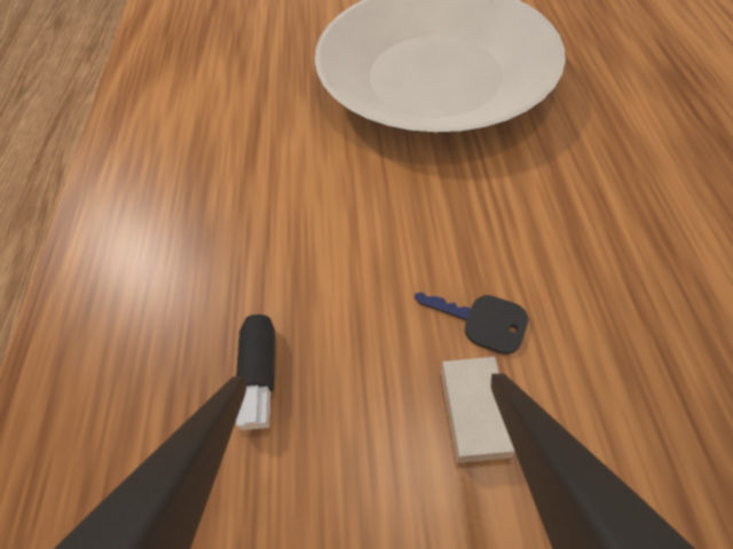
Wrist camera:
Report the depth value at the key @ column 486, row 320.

21.7 cm.

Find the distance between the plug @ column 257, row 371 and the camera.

19.7 cm.

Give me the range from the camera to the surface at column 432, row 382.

20.6 cm.

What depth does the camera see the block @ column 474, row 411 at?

18.7 cm.

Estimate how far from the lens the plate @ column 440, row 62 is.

31.8 cm.

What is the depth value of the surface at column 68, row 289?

24.2 cm.

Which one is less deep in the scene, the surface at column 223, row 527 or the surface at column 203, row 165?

The surface at column 223, row 527.

